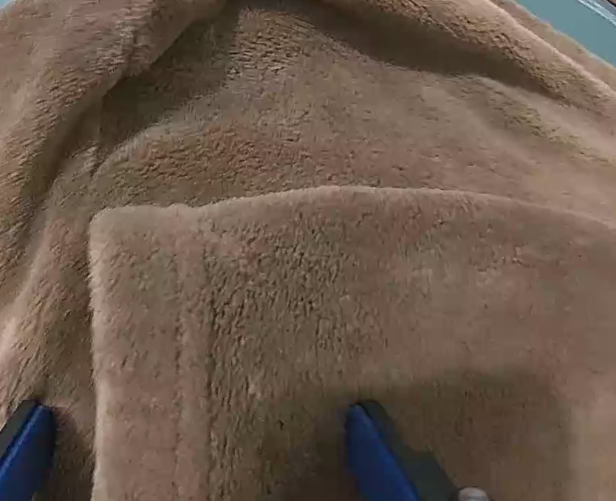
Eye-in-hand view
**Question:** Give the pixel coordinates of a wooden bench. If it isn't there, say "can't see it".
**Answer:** can't see it

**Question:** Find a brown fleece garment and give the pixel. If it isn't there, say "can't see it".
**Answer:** (282,138)

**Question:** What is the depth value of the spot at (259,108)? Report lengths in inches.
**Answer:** 5.5 in

